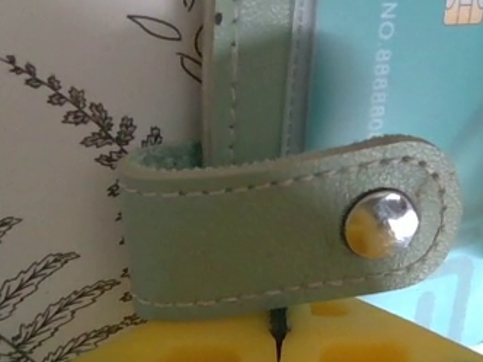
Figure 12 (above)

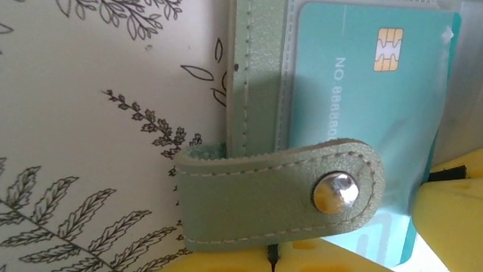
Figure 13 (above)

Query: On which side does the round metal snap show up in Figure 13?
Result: right
